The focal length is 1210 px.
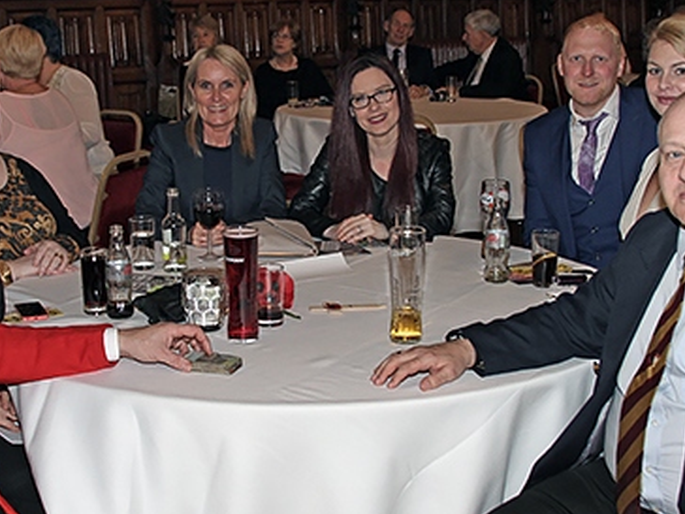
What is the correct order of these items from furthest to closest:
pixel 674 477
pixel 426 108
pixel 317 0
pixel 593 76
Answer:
pixel 317 0
pixel 426 108
pixel 593 76
pixel 674 477

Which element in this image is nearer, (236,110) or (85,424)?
(85,424)

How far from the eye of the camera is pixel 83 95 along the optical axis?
21.0 ft

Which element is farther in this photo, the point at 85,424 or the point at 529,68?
the point at 529,68

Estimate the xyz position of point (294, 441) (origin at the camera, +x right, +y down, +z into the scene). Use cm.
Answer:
(-9, 34, 224)

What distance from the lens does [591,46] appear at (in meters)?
3.82

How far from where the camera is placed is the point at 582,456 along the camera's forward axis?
102 inches

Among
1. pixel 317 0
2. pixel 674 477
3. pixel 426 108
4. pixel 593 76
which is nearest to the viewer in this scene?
pixel 674 477

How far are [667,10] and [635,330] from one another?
35.0ft

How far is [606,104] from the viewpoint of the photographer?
3.84 meters

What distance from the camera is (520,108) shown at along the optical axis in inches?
295

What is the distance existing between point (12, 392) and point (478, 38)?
6.60m

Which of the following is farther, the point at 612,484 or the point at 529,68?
the point at 529,68

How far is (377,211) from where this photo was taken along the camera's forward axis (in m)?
3.97

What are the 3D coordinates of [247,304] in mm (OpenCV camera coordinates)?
(-203, 100, 2580)

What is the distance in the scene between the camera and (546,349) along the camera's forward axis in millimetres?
2530

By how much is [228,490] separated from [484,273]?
3.64 feet

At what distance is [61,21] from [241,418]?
6.92 metres

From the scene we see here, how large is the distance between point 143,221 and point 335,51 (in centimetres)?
714

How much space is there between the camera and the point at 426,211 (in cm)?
397

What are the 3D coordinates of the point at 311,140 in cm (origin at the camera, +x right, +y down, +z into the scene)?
(-18, -67, 695)

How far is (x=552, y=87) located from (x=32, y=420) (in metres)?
9.88

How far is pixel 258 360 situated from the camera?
248cm
